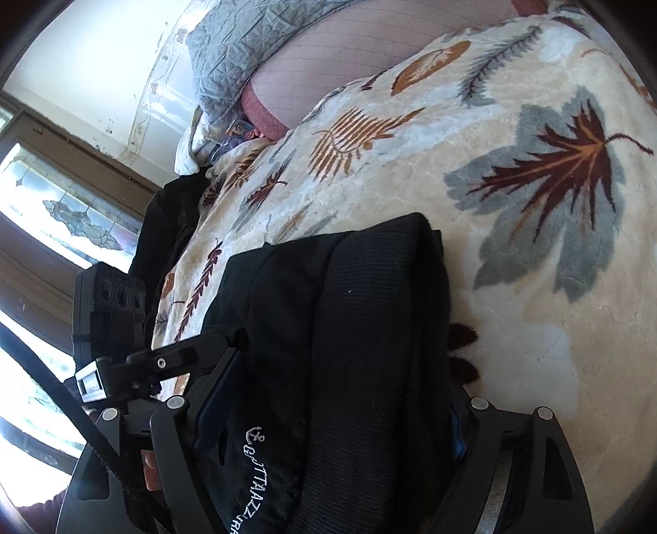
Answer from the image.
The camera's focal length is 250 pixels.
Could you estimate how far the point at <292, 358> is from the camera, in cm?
I'd say 9.8 cm.
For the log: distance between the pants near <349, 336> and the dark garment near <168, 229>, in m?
Best guess: 0.721 m.
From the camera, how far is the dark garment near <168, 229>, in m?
That's 0.618 m.
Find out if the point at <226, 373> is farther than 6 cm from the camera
yes
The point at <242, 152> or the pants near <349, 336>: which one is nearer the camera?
The pants near <349, 336>, it seems.
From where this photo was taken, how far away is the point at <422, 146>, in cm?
Roughly 17.0 cm.
